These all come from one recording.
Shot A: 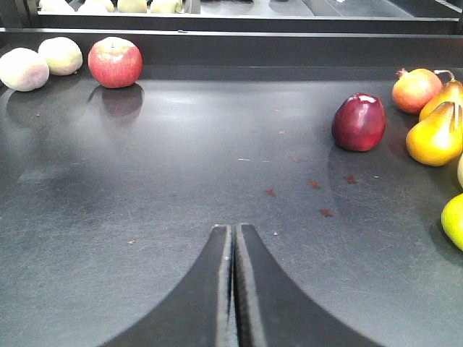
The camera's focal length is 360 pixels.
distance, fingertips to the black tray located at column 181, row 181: 37.8 cm
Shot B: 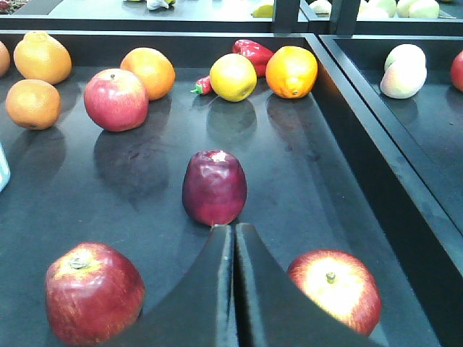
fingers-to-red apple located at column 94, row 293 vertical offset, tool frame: 11.7 cm down
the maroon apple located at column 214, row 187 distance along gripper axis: 24.1 cm
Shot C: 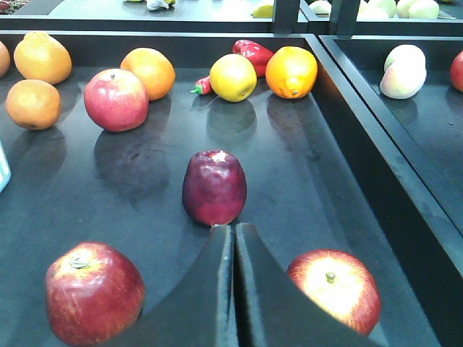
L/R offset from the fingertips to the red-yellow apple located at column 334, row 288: 8.1 cm right
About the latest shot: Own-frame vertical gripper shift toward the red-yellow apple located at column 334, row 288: down
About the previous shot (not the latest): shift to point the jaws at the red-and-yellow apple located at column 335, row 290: 8.1 cm right, 11.9 cm down
